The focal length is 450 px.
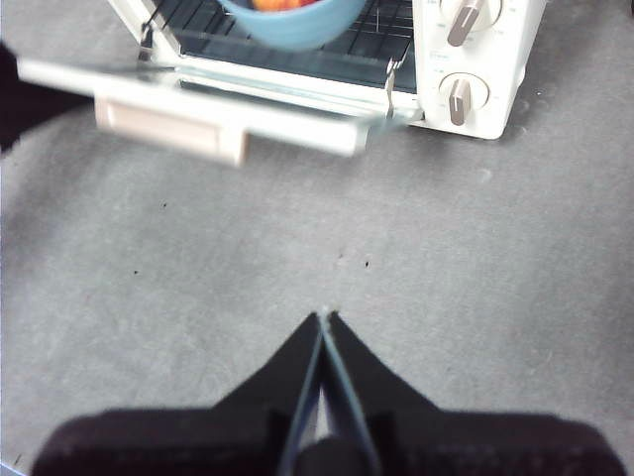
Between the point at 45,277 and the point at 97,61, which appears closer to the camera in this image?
the point at 45,277

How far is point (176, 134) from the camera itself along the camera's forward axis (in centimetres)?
31.3

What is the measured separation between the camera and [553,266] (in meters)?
0.349

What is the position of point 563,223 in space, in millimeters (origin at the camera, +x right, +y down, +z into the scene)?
(192, -10, 362)

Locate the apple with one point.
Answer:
(277,5)

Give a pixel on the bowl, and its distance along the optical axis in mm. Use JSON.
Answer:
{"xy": [290, 21], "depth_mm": 300}

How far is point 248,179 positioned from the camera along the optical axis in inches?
17.75

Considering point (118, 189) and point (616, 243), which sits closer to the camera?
point (616, 243)

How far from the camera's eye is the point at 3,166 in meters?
0.533

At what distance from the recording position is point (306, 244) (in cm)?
40.5

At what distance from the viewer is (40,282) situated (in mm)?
449

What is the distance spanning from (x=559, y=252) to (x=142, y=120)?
1.081 ft

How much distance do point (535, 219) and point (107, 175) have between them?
1.423 ft

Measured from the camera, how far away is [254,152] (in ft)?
1.524

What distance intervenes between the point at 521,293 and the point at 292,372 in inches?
11.79

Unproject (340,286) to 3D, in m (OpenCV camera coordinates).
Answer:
(0.013, 0.042, 0.380)

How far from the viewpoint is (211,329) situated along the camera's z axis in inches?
15.30

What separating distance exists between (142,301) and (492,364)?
30.6 cm

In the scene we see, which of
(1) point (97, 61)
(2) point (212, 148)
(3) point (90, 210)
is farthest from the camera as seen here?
(1) point (97, 61)
